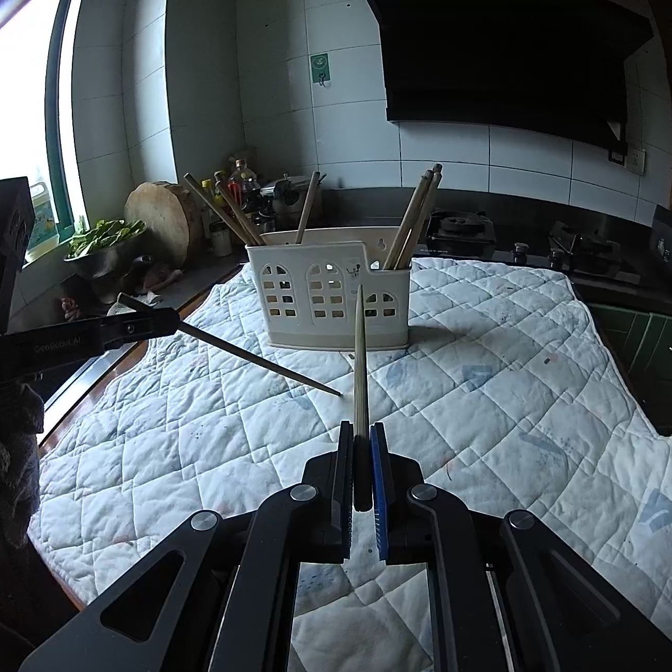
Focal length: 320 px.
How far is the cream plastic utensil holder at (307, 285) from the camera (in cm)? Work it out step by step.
Physical size: about 18.7 cm
Opposite edges: (257, 291), (409, 286)
Size in the image = sqrt((409 - 257)^2 + (291 - 286)^2) = 152 px
Depth = focal length * physical size / size in the image = 320 * 18.7 / 152 = 39.4 cm
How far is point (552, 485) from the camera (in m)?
0.224
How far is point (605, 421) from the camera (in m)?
0.268
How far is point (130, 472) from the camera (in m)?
0.259
